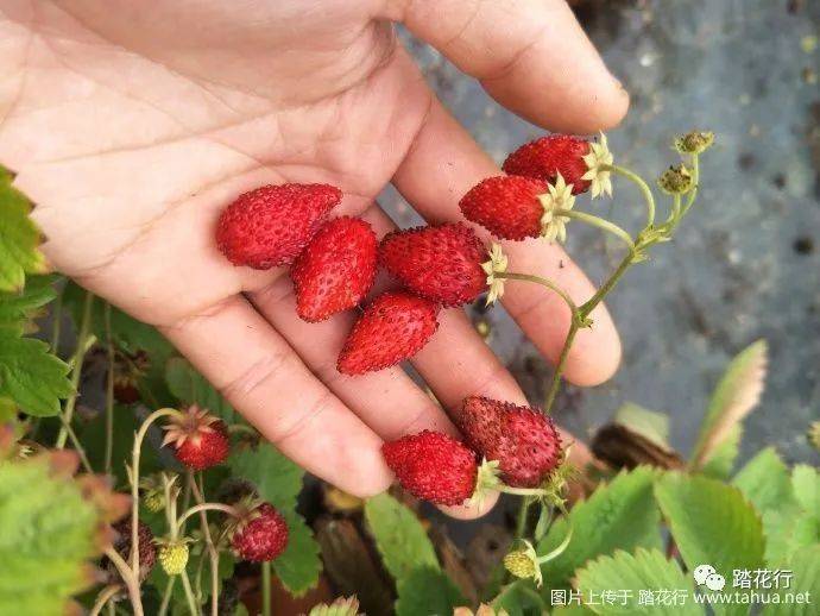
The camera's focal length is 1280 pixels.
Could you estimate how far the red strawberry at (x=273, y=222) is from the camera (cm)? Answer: 28.5
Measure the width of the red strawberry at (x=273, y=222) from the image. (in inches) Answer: 0.7
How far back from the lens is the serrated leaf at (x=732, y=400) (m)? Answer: 0.310
